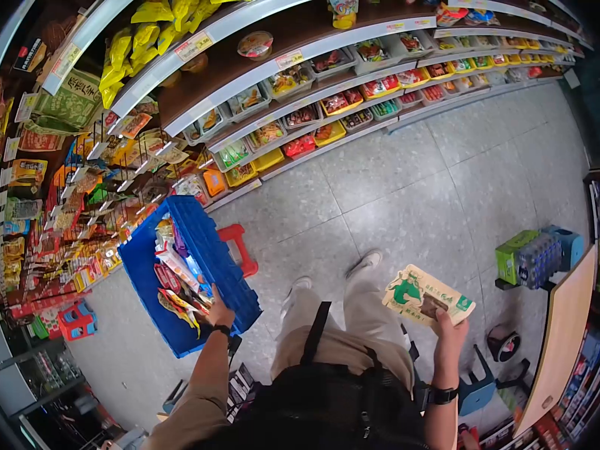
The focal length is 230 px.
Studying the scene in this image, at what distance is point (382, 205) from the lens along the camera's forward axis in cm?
140.9

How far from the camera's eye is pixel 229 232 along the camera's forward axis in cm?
153.0

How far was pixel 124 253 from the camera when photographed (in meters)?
0.835

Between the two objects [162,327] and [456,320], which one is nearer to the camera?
[456,320]

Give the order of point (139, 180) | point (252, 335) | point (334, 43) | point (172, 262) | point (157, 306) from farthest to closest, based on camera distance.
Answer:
point (252, 335) → point (139, 180) → point (157, 306) → point (172, 262) → point (334, 43)

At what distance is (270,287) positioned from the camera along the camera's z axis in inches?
61.63

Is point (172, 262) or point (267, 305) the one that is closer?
point (172, 262)

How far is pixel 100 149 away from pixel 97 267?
190.1 cm

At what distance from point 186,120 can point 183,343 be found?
3.073ft

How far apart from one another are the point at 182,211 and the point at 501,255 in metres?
1.986

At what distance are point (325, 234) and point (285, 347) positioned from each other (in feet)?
3.295

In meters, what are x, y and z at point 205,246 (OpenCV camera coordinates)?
(-0.365, 0.084, 0.844)

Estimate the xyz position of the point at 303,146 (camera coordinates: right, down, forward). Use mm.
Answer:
(19, -403, 1148)

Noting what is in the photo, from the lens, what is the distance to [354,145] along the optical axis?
54.11 inches

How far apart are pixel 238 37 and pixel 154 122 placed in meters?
0.460

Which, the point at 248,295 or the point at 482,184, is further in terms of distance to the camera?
the point at 482,184

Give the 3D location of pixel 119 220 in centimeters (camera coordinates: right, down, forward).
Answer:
(-122.9, -3.7, 122.1)

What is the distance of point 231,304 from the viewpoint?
2.659 ft

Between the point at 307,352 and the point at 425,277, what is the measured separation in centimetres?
30.0

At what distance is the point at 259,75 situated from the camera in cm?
50.3

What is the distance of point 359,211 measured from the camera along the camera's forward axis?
4.689 feet

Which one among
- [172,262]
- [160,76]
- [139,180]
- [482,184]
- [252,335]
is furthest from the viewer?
[252,335]

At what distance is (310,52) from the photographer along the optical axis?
0.477 metres
